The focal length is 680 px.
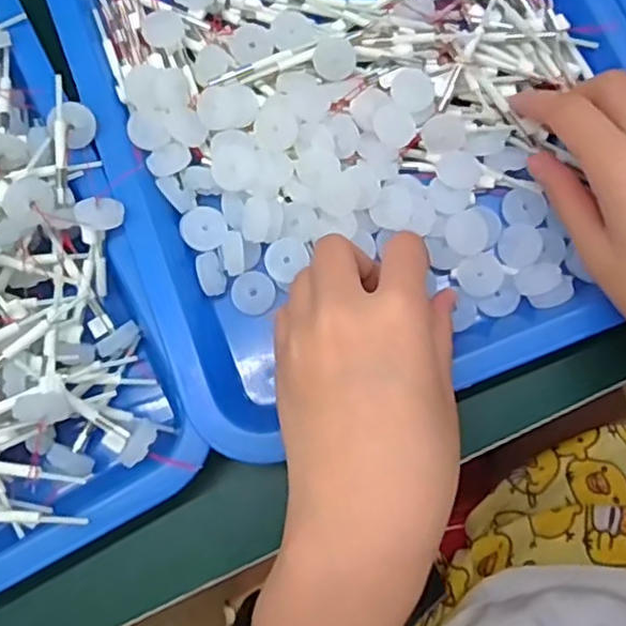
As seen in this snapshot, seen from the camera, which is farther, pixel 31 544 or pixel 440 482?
pixel 31 544

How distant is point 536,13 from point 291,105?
0.450ft

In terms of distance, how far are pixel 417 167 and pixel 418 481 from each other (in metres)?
0.17

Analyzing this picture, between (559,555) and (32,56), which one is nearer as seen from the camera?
(32,56)

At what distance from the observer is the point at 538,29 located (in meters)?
0.32

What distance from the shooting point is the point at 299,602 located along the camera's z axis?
24.4cm

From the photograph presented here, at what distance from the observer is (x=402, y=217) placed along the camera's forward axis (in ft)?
1.06

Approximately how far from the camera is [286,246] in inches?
12.76

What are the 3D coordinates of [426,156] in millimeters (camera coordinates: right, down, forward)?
(57, -79, 335)

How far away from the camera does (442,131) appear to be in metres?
0.33

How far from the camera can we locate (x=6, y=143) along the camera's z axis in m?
0.31

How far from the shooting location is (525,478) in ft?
1.95

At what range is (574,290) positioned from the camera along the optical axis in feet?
1.04

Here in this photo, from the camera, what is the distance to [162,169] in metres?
0.33

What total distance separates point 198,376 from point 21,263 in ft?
0.31

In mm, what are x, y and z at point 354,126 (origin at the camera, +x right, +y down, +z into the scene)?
(20, -89, 318)

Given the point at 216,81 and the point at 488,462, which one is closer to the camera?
the point at 216,81

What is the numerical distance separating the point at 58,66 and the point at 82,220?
0.290 feet

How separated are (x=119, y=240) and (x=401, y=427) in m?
0.16

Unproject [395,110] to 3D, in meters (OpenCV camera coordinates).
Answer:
(0.039, -0.097, 0.317)

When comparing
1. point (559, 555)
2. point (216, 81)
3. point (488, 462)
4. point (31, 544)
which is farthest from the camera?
point (488, 462)

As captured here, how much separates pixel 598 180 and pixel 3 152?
260mm

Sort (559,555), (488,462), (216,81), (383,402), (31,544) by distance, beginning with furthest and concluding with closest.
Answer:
(488,462)
(559,555)
(216,81)
(31,544)
(383,402)
